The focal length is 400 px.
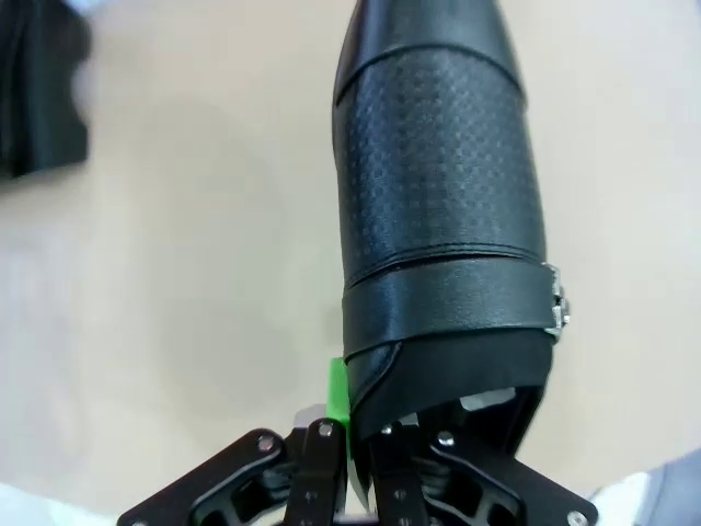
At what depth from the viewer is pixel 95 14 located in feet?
1.006

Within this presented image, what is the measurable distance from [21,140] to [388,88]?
13.17 inches

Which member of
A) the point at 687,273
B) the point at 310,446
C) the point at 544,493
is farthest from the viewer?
the point at 687,273

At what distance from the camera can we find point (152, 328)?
333 mm

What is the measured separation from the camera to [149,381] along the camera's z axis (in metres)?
0.337

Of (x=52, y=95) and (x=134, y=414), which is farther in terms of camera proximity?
(x=134, y=414)

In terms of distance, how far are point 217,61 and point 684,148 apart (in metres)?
0.470

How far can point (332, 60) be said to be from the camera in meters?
0.305

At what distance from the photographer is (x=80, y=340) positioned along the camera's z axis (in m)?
0.338

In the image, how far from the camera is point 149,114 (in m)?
0.316

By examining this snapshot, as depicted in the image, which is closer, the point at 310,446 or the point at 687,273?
the point at 310,446

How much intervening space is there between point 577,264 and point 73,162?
490mm

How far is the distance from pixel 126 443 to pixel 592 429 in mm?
476

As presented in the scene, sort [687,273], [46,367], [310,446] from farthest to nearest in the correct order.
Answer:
[46,367] > [687,273] > [310,446]

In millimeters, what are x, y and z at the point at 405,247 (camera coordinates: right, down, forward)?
(13, -6, 97)

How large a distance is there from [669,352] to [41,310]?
66.9cm

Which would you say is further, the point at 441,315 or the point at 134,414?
the point at 134,414

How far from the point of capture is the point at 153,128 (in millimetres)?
317

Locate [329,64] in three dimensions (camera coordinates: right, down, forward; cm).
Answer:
(-1.8, -17.5, 30.6)

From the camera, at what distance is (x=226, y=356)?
0.331 meters

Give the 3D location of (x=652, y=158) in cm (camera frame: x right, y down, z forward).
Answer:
(29.4, -11.0, 29.8)

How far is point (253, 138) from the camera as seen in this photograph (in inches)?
12.37

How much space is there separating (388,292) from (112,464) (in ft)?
1.398
